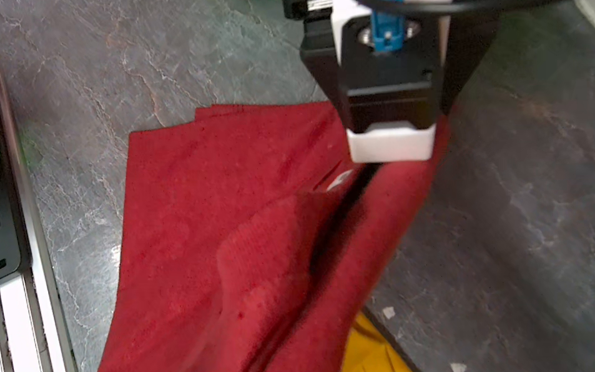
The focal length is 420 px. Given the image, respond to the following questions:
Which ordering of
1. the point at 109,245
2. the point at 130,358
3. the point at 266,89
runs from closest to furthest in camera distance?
the point at 130,358, the point at 109,245, the point at 266,89

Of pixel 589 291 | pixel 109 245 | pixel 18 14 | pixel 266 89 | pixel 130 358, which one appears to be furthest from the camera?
pixel 18 14

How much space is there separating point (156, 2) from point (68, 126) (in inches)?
4.99

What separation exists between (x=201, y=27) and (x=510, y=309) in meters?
0.294

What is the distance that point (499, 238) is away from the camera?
29.0cm

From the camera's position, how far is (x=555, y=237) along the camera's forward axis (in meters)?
0.288

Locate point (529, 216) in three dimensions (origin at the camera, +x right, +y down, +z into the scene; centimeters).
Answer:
(14.3, 1.9, 29.3)

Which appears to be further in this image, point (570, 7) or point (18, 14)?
point (18, 14)

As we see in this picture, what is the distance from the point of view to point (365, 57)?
0.535 ft

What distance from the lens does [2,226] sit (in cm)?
29.6

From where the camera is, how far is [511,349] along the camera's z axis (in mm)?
270

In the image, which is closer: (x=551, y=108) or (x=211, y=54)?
(x=551, y=108)

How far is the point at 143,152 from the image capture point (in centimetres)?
31.5

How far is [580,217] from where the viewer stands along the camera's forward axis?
29.2cm

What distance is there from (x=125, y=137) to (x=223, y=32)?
0.114 meters

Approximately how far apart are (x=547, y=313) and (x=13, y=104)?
426 millimetres

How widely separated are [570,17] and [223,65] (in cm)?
24.7

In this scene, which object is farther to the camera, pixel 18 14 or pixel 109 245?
pixel 18 14

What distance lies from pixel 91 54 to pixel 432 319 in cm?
33.0

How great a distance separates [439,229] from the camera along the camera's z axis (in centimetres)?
29.3

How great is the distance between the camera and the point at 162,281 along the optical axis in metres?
0.274

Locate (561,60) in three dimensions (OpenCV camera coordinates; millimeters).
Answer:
(175, -78, 324)

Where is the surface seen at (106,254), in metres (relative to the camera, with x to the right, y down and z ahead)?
(-0.145, 0.048, 0.297)
